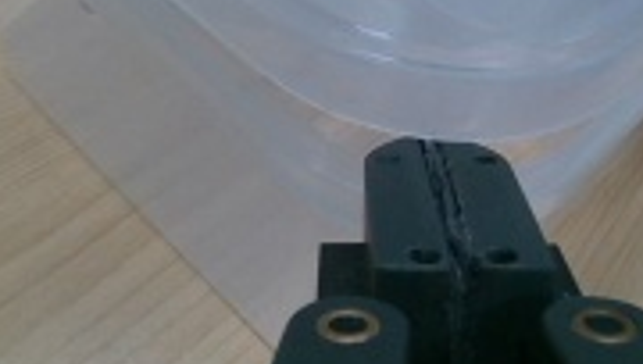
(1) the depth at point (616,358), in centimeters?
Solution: 6.7cm
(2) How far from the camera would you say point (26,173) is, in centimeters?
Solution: 22.7cm
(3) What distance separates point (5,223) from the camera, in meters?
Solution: 0.218m
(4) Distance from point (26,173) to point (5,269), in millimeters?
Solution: 31mm
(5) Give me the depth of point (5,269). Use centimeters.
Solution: 21.0cm
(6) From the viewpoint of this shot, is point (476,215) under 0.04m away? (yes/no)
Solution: no
